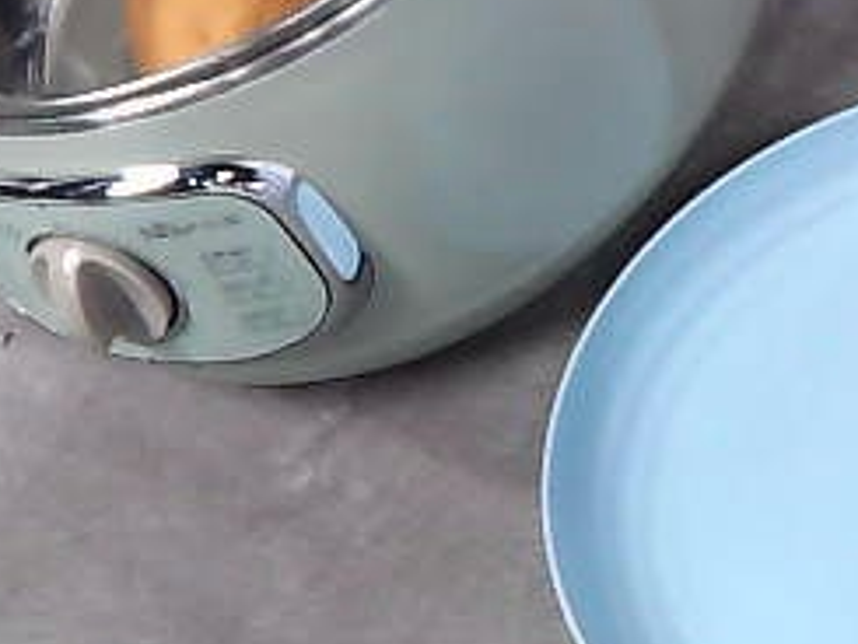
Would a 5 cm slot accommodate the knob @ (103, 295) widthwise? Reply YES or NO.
YES

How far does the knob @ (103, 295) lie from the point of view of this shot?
It's roughly 0.385 m from the lens.

